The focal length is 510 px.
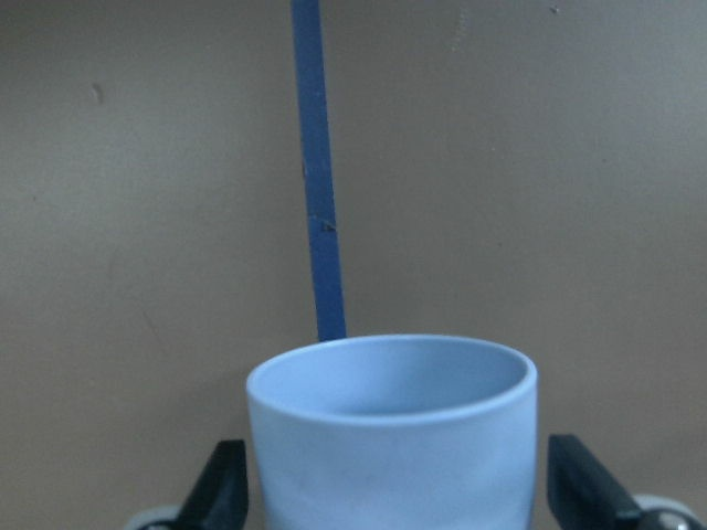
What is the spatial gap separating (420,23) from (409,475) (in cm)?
15.7

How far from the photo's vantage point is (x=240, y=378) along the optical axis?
187 millimetres

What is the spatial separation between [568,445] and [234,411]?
11.2 cm

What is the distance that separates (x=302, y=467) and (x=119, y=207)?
0.374 ft

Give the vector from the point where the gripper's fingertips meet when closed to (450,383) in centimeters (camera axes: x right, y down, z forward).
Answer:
(2.2, -1.6, 2.2)

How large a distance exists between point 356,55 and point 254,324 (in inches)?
4.15

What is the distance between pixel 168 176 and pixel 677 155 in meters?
0.194

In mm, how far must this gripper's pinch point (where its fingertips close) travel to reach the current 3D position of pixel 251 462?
57

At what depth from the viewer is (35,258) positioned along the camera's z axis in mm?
181

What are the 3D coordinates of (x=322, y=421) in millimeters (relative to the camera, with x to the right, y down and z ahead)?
(-8, 39, 129)

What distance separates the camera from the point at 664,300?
199 mm

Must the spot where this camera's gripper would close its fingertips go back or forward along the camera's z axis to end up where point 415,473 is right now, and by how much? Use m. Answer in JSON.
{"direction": "back", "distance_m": 0.035}

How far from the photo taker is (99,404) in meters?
0.183

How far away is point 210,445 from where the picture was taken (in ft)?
0.610

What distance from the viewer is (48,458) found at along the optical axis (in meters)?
0.181

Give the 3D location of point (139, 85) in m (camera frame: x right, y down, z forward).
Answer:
(-0.077, -0.065, 0.183)

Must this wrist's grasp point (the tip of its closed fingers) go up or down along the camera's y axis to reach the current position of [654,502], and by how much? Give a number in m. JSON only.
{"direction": "down", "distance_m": 0.033}

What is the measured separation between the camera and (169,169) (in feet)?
0.604

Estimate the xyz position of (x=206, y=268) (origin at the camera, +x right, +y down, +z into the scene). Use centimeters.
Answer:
(-5.4, 0.1, 18.5)

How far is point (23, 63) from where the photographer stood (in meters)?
0.180

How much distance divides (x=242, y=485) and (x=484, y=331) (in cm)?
10.2

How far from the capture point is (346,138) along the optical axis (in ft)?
0.620
